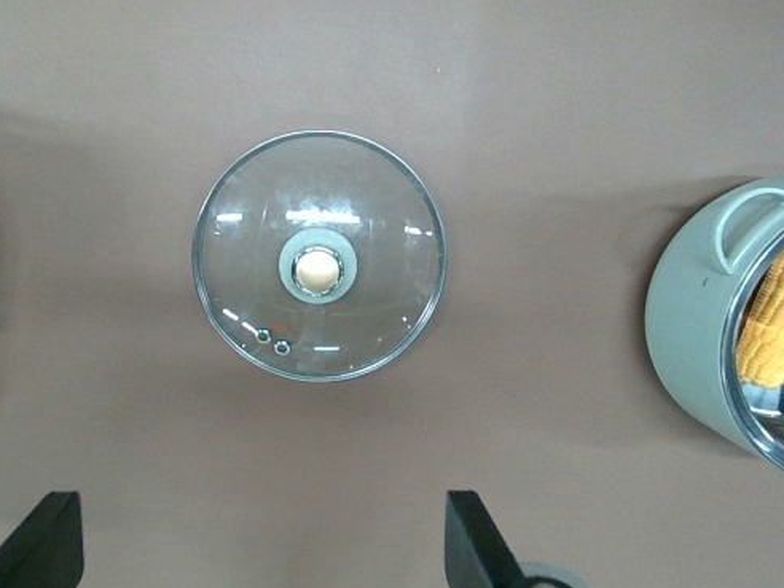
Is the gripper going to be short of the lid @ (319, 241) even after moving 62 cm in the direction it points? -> no
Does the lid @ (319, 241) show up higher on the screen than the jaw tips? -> Yes.
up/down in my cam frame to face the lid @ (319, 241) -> That's a move up.
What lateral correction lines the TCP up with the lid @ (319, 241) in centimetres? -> Estimate: 2.3 cm to the right.
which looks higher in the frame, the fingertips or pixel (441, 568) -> In the frame, the fingertips appear higher than pixel (441, 568).
